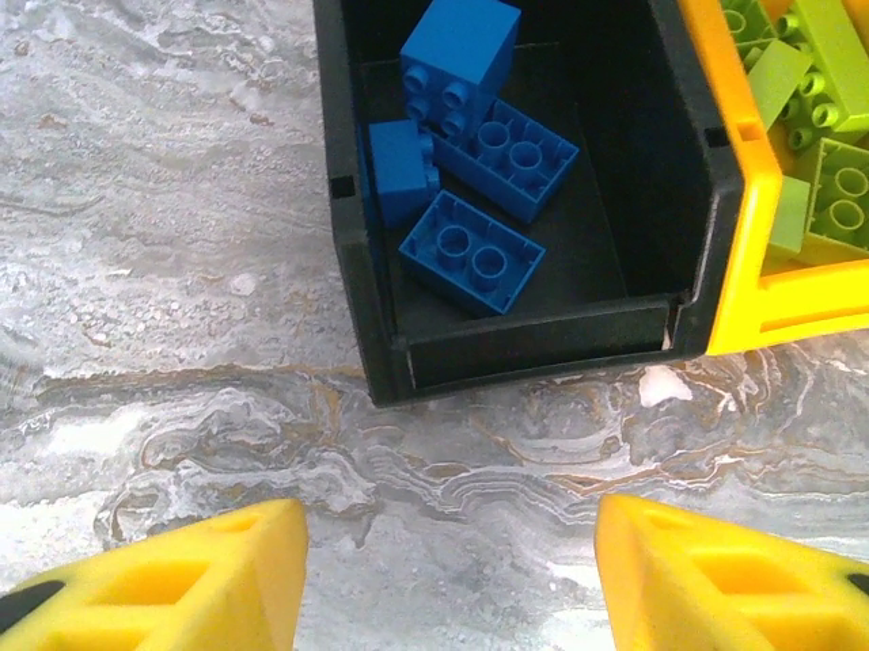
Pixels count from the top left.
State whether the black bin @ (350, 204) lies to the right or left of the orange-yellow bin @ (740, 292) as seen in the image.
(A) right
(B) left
B
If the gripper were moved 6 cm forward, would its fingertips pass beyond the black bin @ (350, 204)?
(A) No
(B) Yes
A
